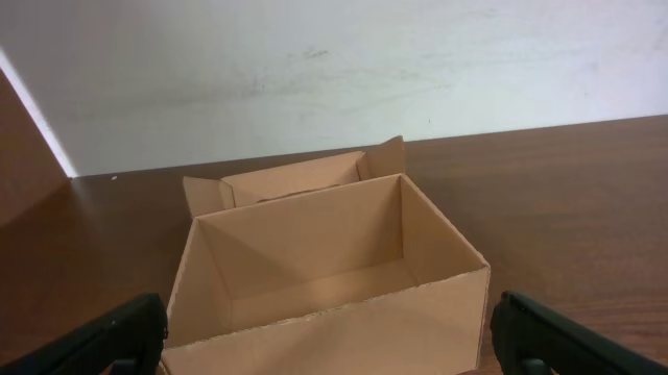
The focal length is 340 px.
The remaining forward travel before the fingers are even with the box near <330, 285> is seven inches.
